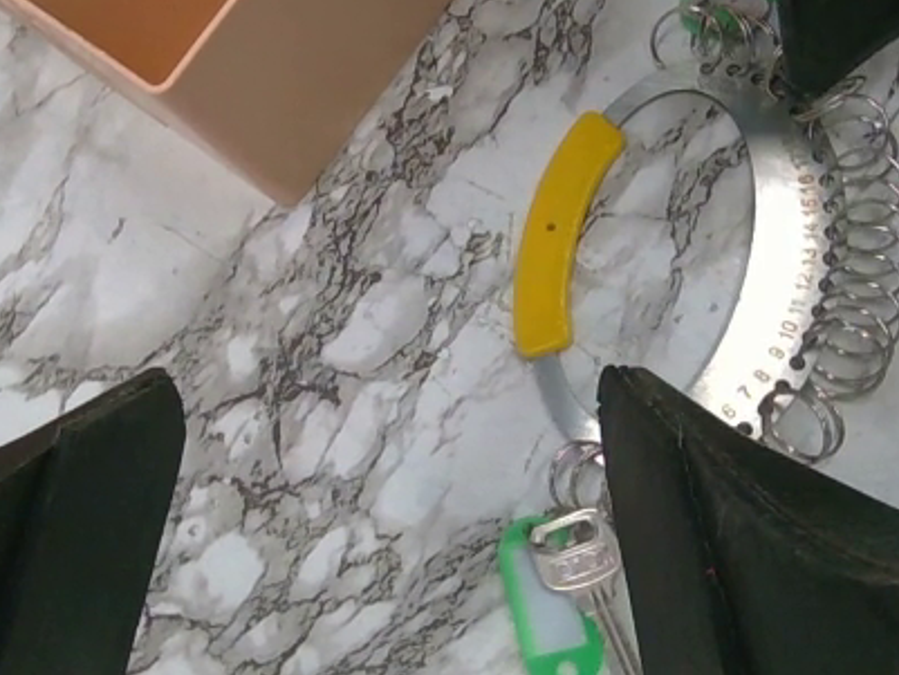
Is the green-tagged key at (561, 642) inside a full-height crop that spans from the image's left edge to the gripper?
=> no
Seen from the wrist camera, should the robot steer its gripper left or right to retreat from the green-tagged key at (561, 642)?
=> left
